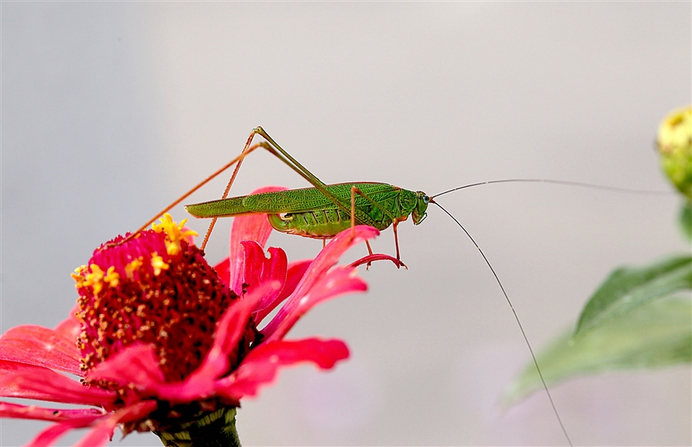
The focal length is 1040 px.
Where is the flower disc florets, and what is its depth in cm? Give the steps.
Position in the image: (151, 299)
Endpoints: (79, 293), (253, 325)
Size in pixels = √((253 - 79)² + (325 - 293)²) = 177 px
Physical size ≈ 2.3 cm
Distance from the camera = focal length × physical size / size in pixels = 1040 × 2.3 / 177 = 13.5 cm
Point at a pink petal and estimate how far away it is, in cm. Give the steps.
Position in the image: (277, 358)
Endpoints: (217, 385), (343, 341)
Size in pixels = √((343 - 217)² + (385 - 341)²) = 133 px
Physical size ≈ 1.5 cm
Distance from the camera = focal length × physical size / size in pixels = 1040 × 1.5 / 133 = 11.7 cm
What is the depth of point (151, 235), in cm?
13.8
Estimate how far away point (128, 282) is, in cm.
13.4
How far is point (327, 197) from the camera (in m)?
0.17
